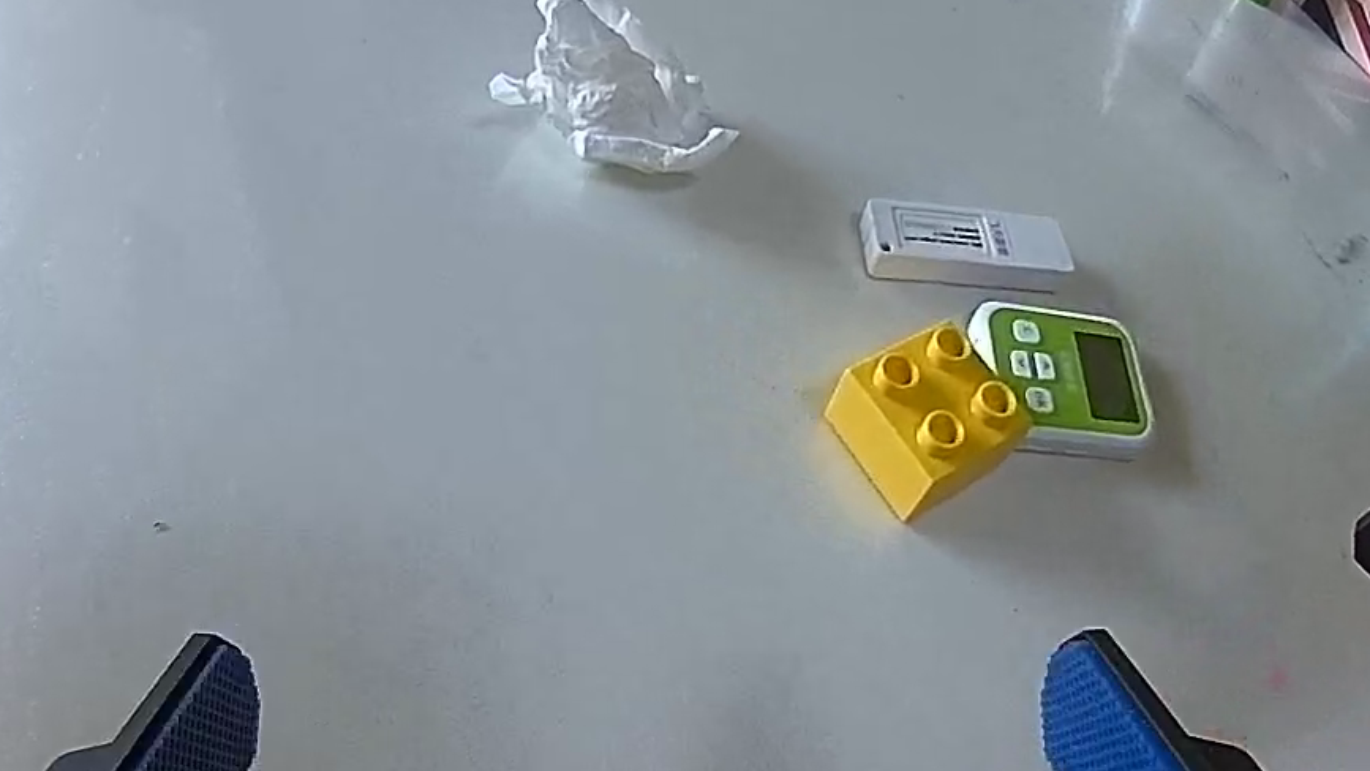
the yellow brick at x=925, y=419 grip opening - 3.5 cm
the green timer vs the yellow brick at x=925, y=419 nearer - the yellow brick
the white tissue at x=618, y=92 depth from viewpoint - 23.1 cm
